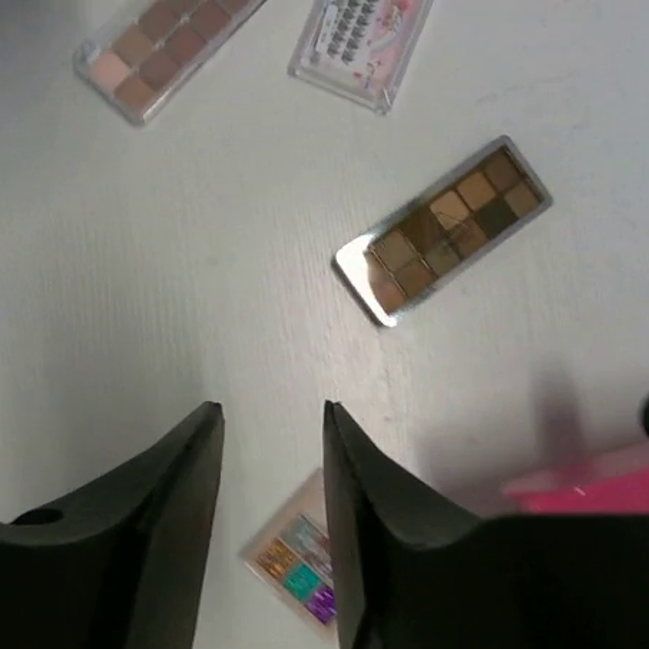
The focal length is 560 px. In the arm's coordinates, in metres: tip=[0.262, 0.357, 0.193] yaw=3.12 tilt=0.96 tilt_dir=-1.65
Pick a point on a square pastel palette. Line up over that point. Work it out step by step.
Square pastel palette: pixel (300, 562)
Where the gripper would land: (260, 402)
Gap right in the image ≈ 0.024 m
Gap up in the image ≈ -0.091 m
Image right, in the arm's axes = (cos(yaw), sin(yaw)) = (cos(3.12), sin(3.12)) = (-1.000, 0.022)
Image up, in the arm's axes = (-sin(yaw), cos(yaw)) = (-0.022, -1.000)
Move = gap right · image right + gap up · image up = 0.024 · (-1.000, 0.022) + (-0.091) · (-0.022, -1.000) = (-0.022, 0.092) m
Goal = tip + move = (0.262, 0.357) + (-0.022, 0.092) = (0.240, 0.449) m
Distance to move = √((-0.022)² + 0.092²) = 0.095 m
Lined up already (within 0.02 m)? 0.095 ≥ 0.02, so no
